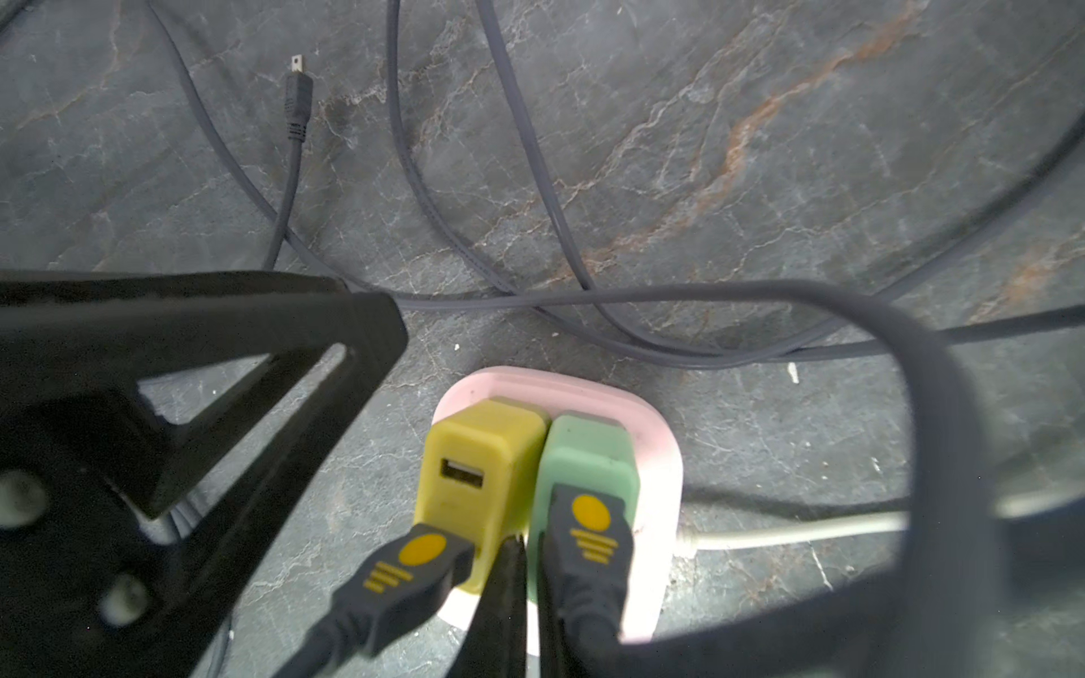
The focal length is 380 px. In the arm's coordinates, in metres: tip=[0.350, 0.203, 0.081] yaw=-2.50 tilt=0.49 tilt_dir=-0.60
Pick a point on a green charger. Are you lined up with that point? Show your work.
Green charger: at (589, 460)
Spot straight below the gripper: (533, 554)
Offset right in the image ≈ 0.014 m
Offset up in the image ≈ 0.022 m
Image right, in the arm's axes = (cos(yaw), sin(yaw)) = (cos(-2.50), sin(-2.50)) = (-0.801, -0.598)
Image up, in the arm's axes = (-sin(yaw), cos(yaw)) = (0.598, -0.801)
Move = offset right · image right + offset up · image up = 0.014 · (-0.801, -0.598) + 0.022 · (0.598, -0.801) = (0.002, -0.026) m
New position = tip + move = (0.350, 0.203) + (0.002, -0.026) = (0.352, 0.177) m
Distance to move = √(0.002² + (-0.026)²) = 0.026 m
Lined up (within 0.02 m)? 0.026 ≥ 0.02, so no
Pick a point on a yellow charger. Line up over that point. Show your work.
Yellow charger: at (484, 446)
Spot straight below the gripper: (533, 554)
Offset right in the image ≈ -0.013 m
Offset up in the image ≈ 0.024 m
Image right, in the arm's axes = (cos(yaw), sin(yaw)) = (cos(-2.50), sin(-2.50)) = (-0.801, -0.598)
Image up, in the arm's axes = (-sin(yaw), cos(yaw)) = (0.598, -0.801)
Move = offset right · image right + offset up · image up = -0.013 · (-0.801, -0.598) + 0.024 · (0.598, -0.801) = (0.025, -0.011) m
New position = tip + move = (0.350, 0.203) + (0.025, -0.011) = (0.375, 0.192) m
Distance to move = √(0.025² + (-0.011)²) = 0.027 m
Lined up already (within 0.02 m)? 0.027 ≥ 0.02, so no
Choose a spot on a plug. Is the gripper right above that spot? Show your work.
Plug: at (299, 83)
Spot straight below the gripper: (533, 554)
Offset right in the image ≈ -0.124 m
Offset up in the image ≈ 0.163 m
Image right, in the arm's axes = (cos(yaw), sin(yaw)) = (cos(-2.50), sin(-2.50)) = (-0.801, -0.598)
Image up, in the arm's axes = (-sin(yaw), cos(yaw)) = (0.598, -0.801)
Move = offset right · image right + offset up · image up = -0.124 · (-0.801, -0.598) + 0.163 · (0.598, -0.801) = (0.197, -0.056) m
New position = tip + move = (0.350, 0.203) + (0.197, -0.056) = (0.547, 0.147) m
Distance to move = √(0.197² + (-0.056)²) = 0.205 m
Lined up (within 0.02 m)? 0.205 ≥ 0.02, so no
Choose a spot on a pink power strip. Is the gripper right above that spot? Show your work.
Pink power strip: at (559, 394)
Spot straight below the gripper: (533, 554)
Offset right in the image ≈ 0.002 m
Offset up in the image ≈ 0.031 m
Image right, in the arm's axes = (cos(yaw), sin(yaw)) = (cos(-2.50), sin(-2.50)) = (-0.801, -0.598)
Image up, in the arm's axes = (-sin(yaw), cos(yaw)) = (0.598, -0.801)
Move = offset right · image right + offset up · image up = 0.002 · (-0.801, -0.598) + 0.031 · (0.598, -0.801) = (0.017, -0.026) m
New position = tip + move = (0.350, 0.203) + (0.017, -0.026) = (0.367, 0.177) m
Distance to move = √(0.017² + (-0.026)²) = 0.031 m
Lined up (within 0.02 m)? 0.031 ≥ 0.02, so no
